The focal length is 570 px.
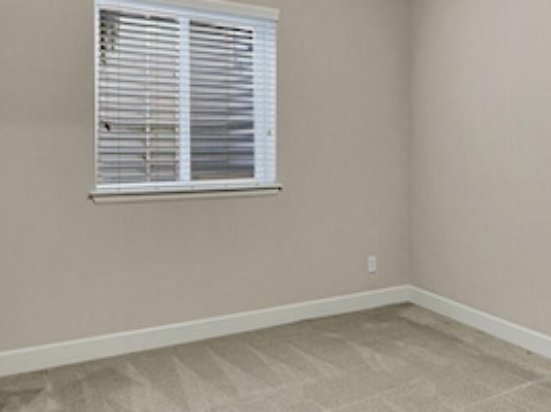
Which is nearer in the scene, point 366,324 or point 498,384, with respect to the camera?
point 498,384

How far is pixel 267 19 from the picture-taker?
3.87m

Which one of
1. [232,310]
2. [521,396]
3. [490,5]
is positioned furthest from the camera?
[232,310]

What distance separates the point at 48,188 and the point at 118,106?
1.93 ft

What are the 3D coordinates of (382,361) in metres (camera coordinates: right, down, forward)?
(0.63, 0.88, 3.28)

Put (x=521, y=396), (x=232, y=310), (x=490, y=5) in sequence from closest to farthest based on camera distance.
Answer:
(x=521, y=396) → (x=490, y=5) → (x=232, y=310)

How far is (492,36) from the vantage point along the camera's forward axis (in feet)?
11.1

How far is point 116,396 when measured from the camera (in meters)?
3.15

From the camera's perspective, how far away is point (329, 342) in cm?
366

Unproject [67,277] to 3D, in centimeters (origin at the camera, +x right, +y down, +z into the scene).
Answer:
(-109, 37, 362)

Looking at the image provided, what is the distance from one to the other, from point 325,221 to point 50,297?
1.70 m

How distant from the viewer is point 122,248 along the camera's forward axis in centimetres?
371

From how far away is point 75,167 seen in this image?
11.8 feet

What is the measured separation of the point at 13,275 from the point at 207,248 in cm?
101

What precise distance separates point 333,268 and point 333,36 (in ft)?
5.53

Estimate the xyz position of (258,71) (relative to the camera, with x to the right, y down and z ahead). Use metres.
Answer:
(-0.08, -0.92, 3.94)

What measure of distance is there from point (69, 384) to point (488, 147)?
2.68 metres

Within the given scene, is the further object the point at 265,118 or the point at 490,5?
the point at 265,118

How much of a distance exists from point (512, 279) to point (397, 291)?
46.7 inches

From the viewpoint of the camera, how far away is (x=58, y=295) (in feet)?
11.9

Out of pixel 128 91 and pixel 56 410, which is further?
pixel 128 91

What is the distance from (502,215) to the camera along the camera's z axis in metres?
3.41

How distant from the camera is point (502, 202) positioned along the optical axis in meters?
3.40
